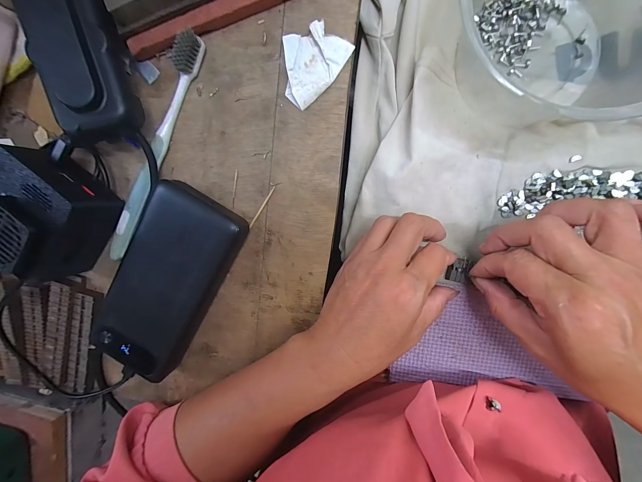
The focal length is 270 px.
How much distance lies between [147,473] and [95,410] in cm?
26.2

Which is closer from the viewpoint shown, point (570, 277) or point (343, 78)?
point (570, 277)

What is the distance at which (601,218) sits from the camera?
0.481ft

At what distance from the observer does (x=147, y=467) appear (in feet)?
0.635

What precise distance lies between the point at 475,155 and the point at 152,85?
0.840ft

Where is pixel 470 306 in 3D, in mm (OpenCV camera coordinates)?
(129, 56, 235)

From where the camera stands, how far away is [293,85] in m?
0.192

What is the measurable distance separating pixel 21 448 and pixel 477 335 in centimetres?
51.6

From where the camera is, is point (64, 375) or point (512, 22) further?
point (64, 375)

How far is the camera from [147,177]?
8.33 inches

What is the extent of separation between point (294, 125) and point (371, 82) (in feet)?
0.254

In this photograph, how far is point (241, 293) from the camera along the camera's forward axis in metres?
0.229

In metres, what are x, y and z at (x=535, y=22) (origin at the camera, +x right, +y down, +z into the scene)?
(0.161, -0.164, 0.204)

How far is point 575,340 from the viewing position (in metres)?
0.139

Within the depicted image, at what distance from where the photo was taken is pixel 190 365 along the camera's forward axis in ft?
0.808

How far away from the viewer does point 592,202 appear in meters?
0.151

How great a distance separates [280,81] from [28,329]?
312 mm

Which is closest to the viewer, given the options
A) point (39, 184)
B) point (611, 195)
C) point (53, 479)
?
point (39, 184)

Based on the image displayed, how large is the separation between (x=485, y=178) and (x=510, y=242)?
62mm

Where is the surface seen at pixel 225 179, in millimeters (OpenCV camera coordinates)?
(-75, -49, 215)

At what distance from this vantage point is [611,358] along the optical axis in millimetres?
134

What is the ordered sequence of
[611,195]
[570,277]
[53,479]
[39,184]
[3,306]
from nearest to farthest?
[570,277] → [39,184] → [611,195] → [3,306] → [53,479]
